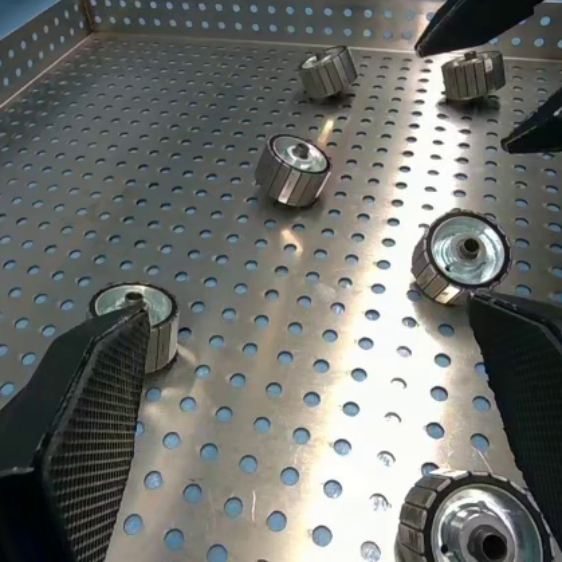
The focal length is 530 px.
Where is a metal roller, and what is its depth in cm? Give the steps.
Pixel: (291, 172)
Opposite edges: (260, 157), (324, 185)
Size in pixels = sqrt((324 - 260)^2 + (185 - 157)^2) = 70 px
True size ≈ 3.7 cm
Distance = focal length * true size / size in pixels = 530 * 3.7 / 70 = 28.0 cm
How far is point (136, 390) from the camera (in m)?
0.10
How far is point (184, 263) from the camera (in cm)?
27.3
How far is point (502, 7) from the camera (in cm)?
22.2
